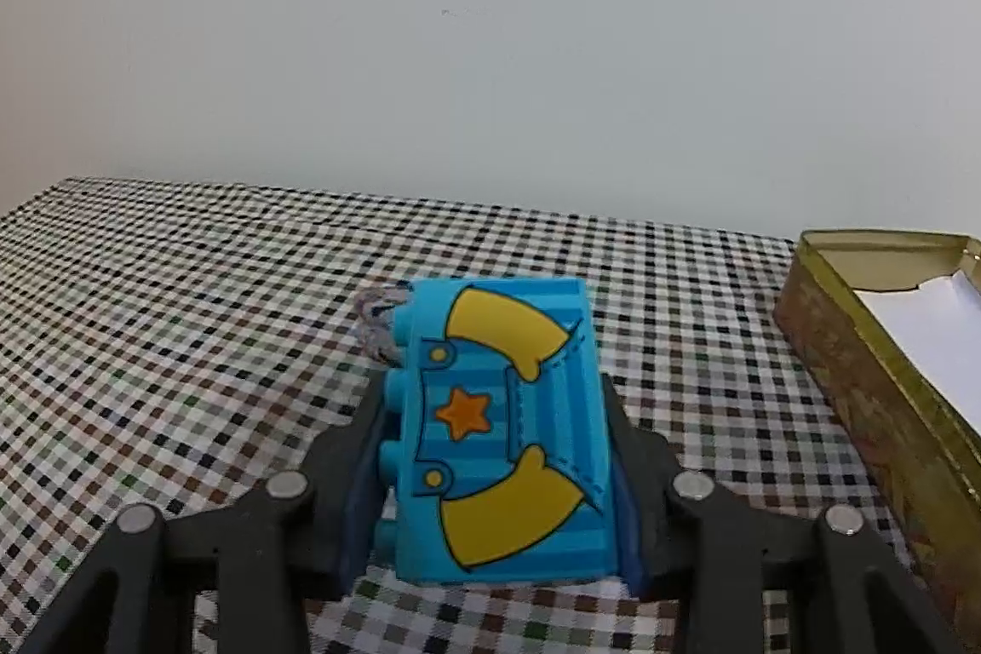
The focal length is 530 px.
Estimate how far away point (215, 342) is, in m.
0.236
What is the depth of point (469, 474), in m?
0.089
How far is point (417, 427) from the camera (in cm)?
9.4
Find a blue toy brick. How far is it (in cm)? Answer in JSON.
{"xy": [501, 455], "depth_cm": 9.1}
